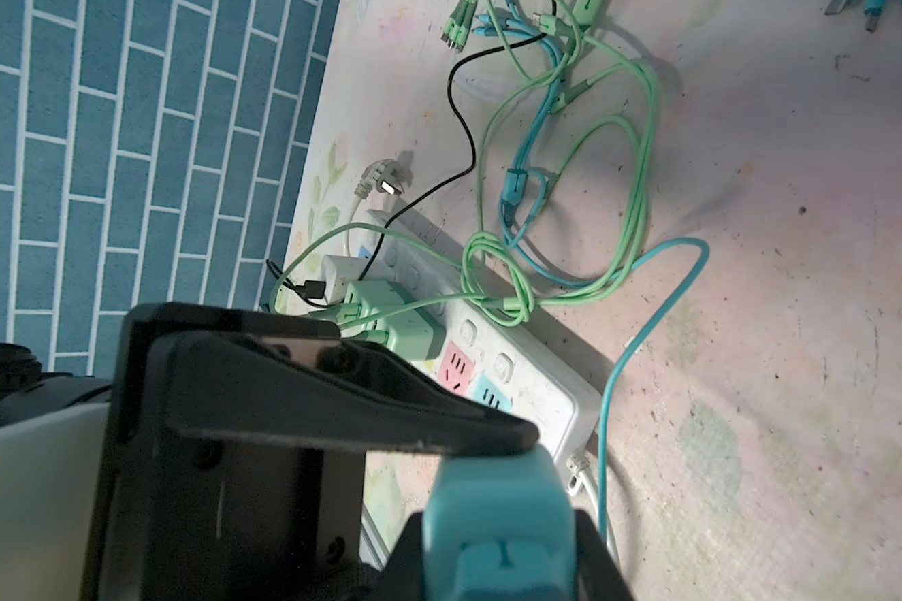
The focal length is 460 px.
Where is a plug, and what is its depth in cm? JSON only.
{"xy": [496, 495], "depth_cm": 7.6}
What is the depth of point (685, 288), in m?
0.251
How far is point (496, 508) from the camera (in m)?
0.076
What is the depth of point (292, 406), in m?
0.087
